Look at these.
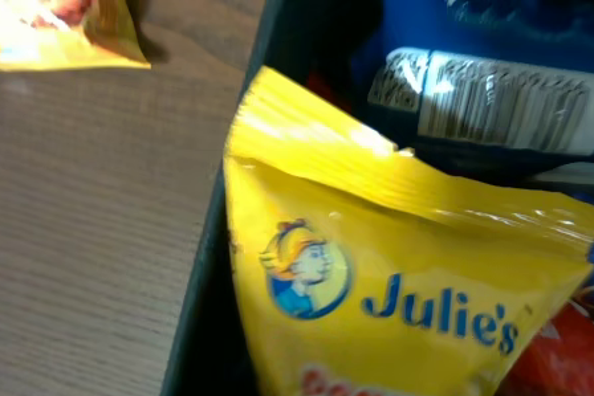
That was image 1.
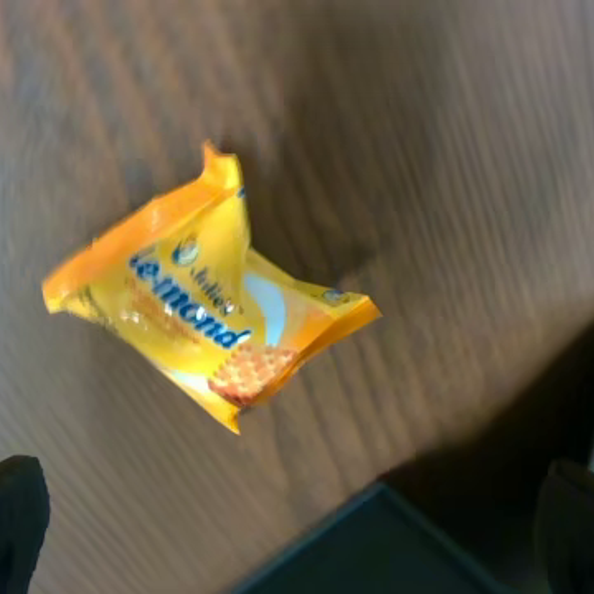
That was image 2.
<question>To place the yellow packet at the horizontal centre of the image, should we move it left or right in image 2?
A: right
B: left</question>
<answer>A: right</answer>
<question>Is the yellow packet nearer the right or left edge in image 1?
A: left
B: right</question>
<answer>B: right</answer>
